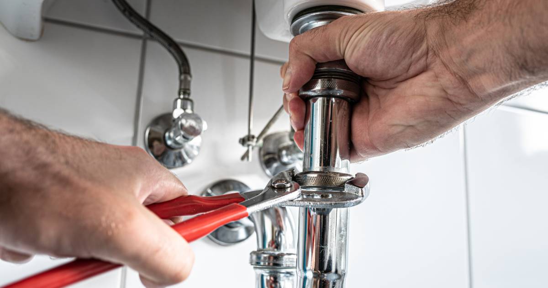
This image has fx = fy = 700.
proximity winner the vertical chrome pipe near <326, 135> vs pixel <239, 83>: the vertical chrome pipe near <326, 135>
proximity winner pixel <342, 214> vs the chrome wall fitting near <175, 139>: pixel <342, 214>
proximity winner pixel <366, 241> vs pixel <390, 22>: pixel <390, 22>
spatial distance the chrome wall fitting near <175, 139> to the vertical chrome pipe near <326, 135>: 187 mm
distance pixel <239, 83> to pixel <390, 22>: 241 mm
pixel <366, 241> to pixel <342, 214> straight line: 246 mm
